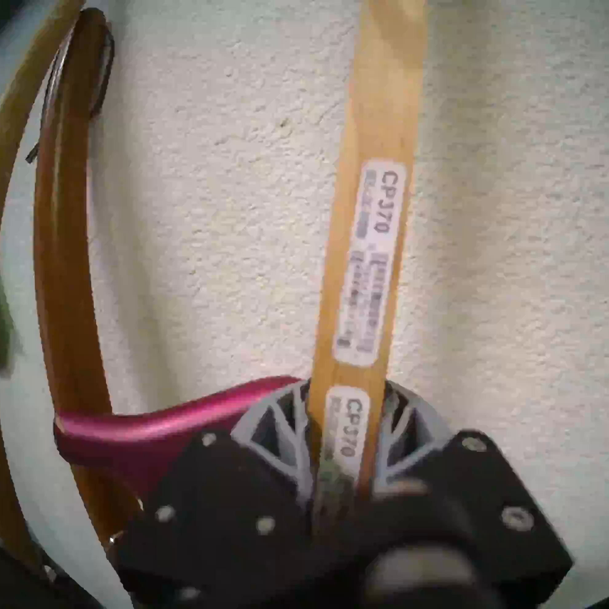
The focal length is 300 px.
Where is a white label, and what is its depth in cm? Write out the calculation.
Location: (381, 193)
Endpoints: (353, 365), (385, 160)
Size in pixels = √((385 − 353)² + (365 − 160)²) = 207 px
Actual size ≈ 5.3 cm
Distance = focal length × actual size ÷ size in pixels = 300 × 5.3 ÷ 207 = 7.7 cm
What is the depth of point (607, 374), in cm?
11.0
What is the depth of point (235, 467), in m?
0.067
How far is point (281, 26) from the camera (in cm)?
12.4
